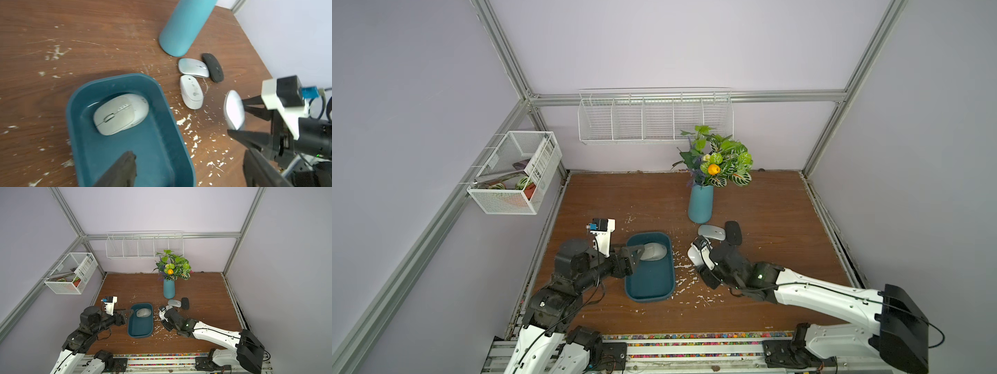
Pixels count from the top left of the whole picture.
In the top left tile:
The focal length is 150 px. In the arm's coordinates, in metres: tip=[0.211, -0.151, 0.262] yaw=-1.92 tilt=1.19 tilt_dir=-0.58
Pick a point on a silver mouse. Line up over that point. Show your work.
Silver mouse: pixel (193, 68)
Going straight down, the gripper lands at: (116, 184)
Offset right in the picture ≈ 0.146 m
Offset up in the picture ≈ 0.276 m
Picture right, in the arm's axes = (cos(yaw), sin(yaw)) = (cos(-1.92), sin(-1.92)) = (-0.342, -0.940)
Picture up, in the arm's axes = (-sin(yaw), cos(yaw)) = (0.940, -0.342)
Move = offset right * picture right + offset up * picture up = 0.146 * (-0.342, -0.940) + 0.276 * (0.940, -0.342) = (0.210, -0.232) m
New position = tip + move = (0.211, -0.151) + (0.210, -0.232) = (0.421, -0.383) m
Distance to move = sqrt(0.210^2 + (-0.232)^2) = 0.313 m
Already lined up (within 0.02 m)? 0.313 >= 0.02, so no
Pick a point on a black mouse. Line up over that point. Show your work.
Black mouse: pixel (213, 67)
Going straight down, the gripper lands at: (116, 184)
Offset right in the picture ≈ 0.220 m
Offset up in the picture ≈ 0.305 m
Picture right, in the arm's axes = (cos(yaw), sin(yaw)) = (cos(-1.92), sin(-1.92)) = (-0.342, -0.940)
Picture up, in the arm's axes = (-sin(yaw), cos(yaw)) = (0.940, -0.342)
Move = offset right * picture right + offset up * picture up = 0.220 * (-0.342, -0.940) + 0.305 * (0.940, -0.342) = (0.211, -0.311) m
New position = tip + move = (0.211, -0.151) + (0.211, -0.311) = (0.422, -0.462) m
Distance to move = sqrt(0.211^2 + (-0.311)^2) = 0.376 m
Already lined up (within 0.02 m)? 0.376 >= 0.02, so no
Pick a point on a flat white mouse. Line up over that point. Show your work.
Flat white mouse: pixel (191, 92)
Going straight down, the gripper lands at: (116, 184)
Offset right in the picture ≈ 0.134 m
Offset up in the picture ≈ 0.190 m
Picture right, in the arm's axes = (cos(yaw), sin(yaw)) = (cos(-1.92), sin(-1.92)) = (-0.342, -0.940)
Picture up, in the arm's axes = (-sin(yaw), cos(yaw)) = (0.940, -0.342)
Move = offset right * picture right + offset up * picture up = 0.134 * (-0.342, -0.940) + 0.190 * (0.940, -0.342) = (0.133, -0.191) m
New position = tip + move = (0.211, -0.151) + (0.133, -0.191) = (0.344, -0.342) m
Distance to move = sqrt(0.133^2 + (-0.191)^2) = 0.233 m
Already lined up (within 0.02 m)? 0.233 >= 0.02, so no
